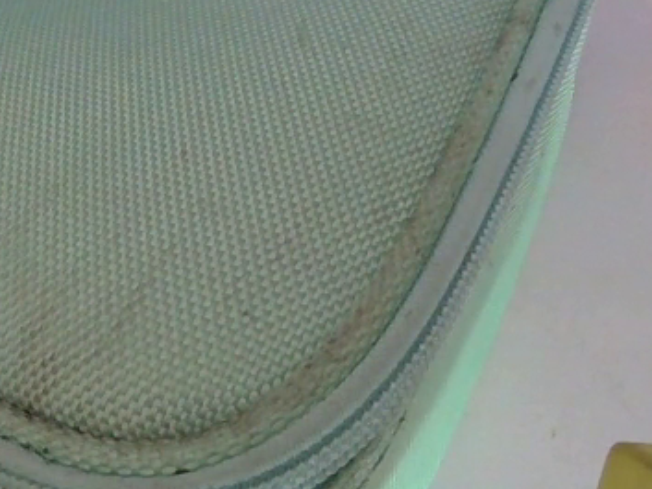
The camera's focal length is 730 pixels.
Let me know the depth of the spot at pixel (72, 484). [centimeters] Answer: Around 8 cm.
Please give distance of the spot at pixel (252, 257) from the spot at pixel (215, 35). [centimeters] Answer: I get 5 cm.
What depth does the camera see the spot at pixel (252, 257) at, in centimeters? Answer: Somewhere near 10 cm.
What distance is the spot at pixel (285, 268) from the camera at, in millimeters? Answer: About 99 mm from the camera.
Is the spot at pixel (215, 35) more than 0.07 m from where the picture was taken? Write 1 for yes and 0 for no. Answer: 1
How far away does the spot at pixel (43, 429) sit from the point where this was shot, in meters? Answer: About 0.09 m from the camera.
